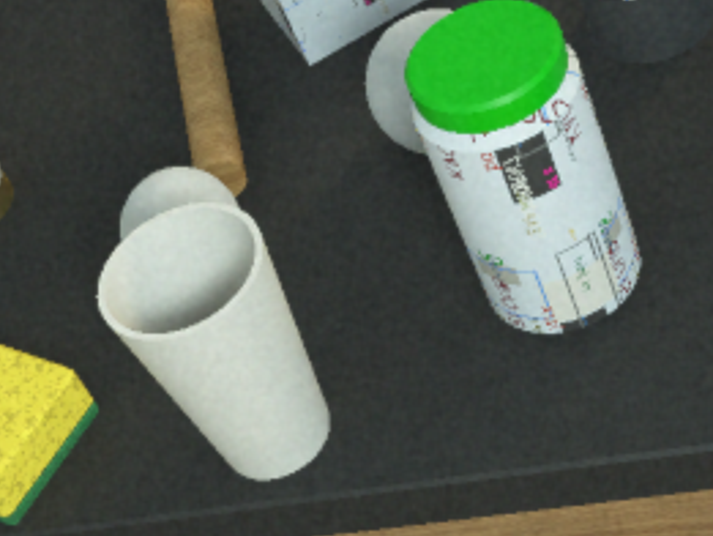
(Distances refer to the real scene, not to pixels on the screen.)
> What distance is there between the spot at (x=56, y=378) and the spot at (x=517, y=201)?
Roughly 23.1 centimeters.
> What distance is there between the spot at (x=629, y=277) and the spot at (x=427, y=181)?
Roughly 13.0 centimeters.
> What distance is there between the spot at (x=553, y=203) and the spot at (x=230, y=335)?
Roughly 13.4 centimeters.
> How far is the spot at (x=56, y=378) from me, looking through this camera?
Roughly 80.2 centimeters.
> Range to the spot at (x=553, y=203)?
Roughly 70.6 centimeters.
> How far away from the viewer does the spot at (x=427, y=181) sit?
Roughly 85.1 centimeters.
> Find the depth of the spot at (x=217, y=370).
Roughly 70.1 centimeters.
